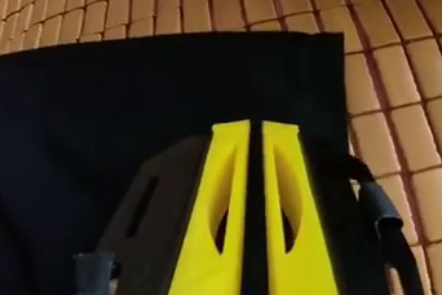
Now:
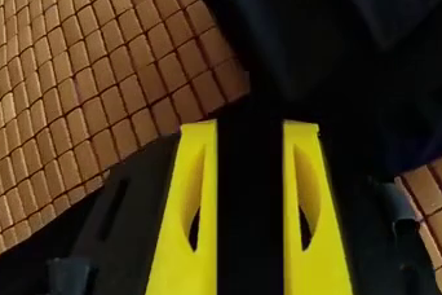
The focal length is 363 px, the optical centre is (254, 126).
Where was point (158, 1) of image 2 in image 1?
out of view
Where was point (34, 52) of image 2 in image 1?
out of view
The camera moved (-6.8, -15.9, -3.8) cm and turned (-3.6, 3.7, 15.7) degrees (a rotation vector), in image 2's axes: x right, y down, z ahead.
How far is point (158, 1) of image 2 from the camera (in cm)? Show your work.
In image 1: out of view, so can't triangulate
Estimated depth ≈ 36.7 cm
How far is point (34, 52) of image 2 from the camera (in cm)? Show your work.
In image 1: out of view, so can't triangulate
Estimated depth ≈ 39.9 cm
